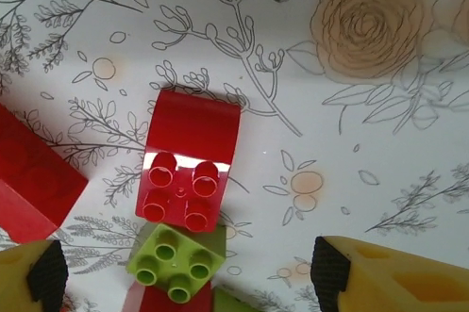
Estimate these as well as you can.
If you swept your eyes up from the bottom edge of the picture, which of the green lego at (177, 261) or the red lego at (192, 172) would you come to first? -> the green lego
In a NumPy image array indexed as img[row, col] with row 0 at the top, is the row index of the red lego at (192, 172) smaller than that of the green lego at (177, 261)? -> yes
